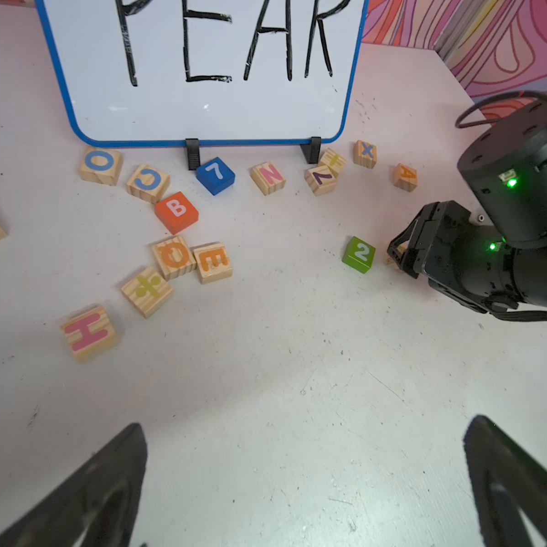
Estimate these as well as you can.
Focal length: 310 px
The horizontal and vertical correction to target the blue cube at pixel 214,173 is 8.3 centimetres to the left and 2.5 centimetres up.
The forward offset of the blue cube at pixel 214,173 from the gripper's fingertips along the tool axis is 27.2 centimetres.
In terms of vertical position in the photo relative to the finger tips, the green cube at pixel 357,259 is further up.
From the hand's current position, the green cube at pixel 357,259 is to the right.
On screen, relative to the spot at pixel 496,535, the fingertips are higher.
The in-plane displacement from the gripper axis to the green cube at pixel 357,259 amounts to 7.2 centimetres to the right and 5.6 centimetres down.
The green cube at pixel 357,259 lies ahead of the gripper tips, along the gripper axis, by 24.5 centimetres.
